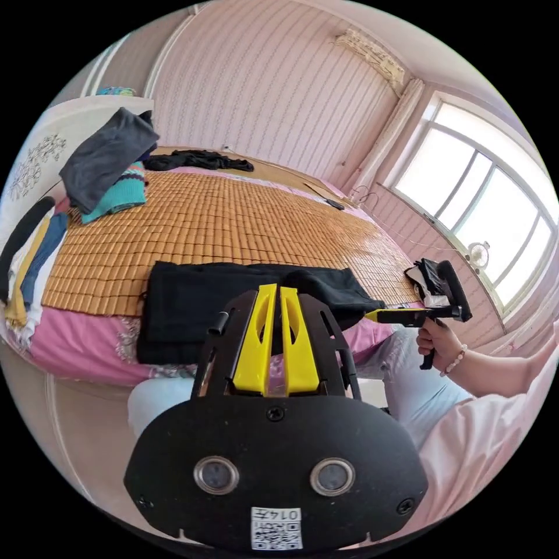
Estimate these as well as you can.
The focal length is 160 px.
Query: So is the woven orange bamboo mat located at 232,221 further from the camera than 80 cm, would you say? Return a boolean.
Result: false
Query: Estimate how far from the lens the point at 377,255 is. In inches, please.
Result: 34.0 in
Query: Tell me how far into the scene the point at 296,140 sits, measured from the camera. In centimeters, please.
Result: 157.0 cm
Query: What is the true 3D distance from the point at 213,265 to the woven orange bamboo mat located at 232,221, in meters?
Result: 0.260 m
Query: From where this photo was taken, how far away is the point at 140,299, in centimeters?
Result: 24.8 cm
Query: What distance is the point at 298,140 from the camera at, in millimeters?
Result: 1576 mm
